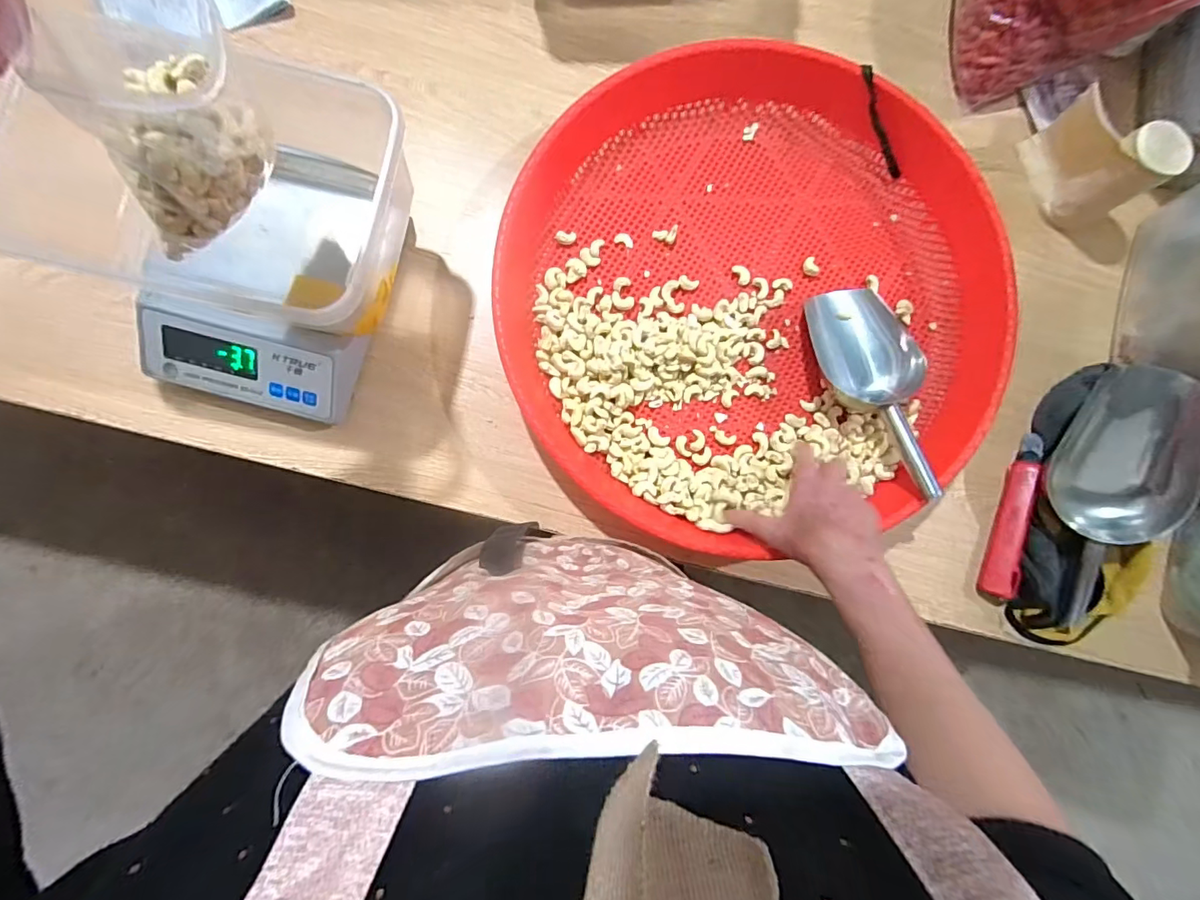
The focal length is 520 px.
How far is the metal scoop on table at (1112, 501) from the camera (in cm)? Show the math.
Opposite edges: (1199, 381), (1065, 626)
Physical span across the line of sight ≈ 27.7 cm
Span in pixels = √((1199 - 1065)² + (626 - 381)²) = 279 px
Distance = focal length · physical span / span in pixels = 520 · 27.7 / 279 = 51.6 cm
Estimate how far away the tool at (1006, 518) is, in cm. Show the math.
Opposite edges: (1028, 432), (994, 601)
Physical span across the line of sight ≈ 18.3 cm
Span in pixels = √((1028 - 994)² + (601 - 432)²) = 172 px
Distance = focal length · physical span / span in pixels = 520 · 18.3 / 172 = 55.3 cm
